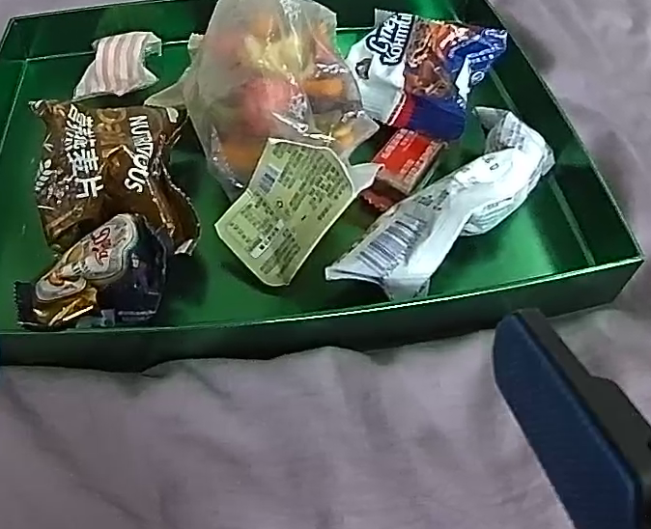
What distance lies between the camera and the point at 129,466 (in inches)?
7.17

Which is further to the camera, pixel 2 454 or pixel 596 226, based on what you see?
pixel 596 226

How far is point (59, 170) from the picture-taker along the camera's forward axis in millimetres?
220

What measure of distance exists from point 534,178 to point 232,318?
140 mm

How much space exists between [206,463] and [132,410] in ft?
0.104

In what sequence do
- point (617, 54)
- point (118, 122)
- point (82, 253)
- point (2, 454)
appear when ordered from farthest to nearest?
point (617, 54), point (118, 122), point (82, 253), point (2, 454)

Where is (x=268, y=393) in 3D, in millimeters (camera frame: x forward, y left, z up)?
(204, 19, -45)

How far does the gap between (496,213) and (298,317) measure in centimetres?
9.2

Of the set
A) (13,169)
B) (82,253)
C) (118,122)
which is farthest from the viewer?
(13,169)

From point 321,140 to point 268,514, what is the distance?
12.8 cm

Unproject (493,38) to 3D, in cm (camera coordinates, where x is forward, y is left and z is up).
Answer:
(29.8, -9.4, 11.8)

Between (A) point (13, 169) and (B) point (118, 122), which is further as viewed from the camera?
(A) point (13, 169)

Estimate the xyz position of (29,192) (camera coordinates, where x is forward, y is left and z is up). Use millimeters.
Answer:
(266, 144, 31)

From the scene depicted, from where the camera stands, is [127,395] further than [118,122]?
No

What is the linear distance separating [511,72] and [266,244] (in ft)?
0.583

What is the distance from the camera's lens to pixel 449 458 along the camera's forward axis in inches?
7.64

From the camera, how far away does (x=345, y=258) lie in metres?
0.234

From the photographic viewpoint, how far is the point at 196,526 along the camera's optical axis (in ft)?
0.567

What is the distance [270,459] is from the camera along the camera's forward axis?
19.0cm

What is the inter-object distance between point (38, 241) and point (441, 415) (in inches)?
7.38

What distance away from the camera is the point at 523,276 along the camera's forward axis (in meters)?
0.255

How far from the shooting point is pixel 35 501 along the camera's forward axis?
167 millimetres

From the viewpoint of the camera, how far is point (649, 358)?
0.702 ft
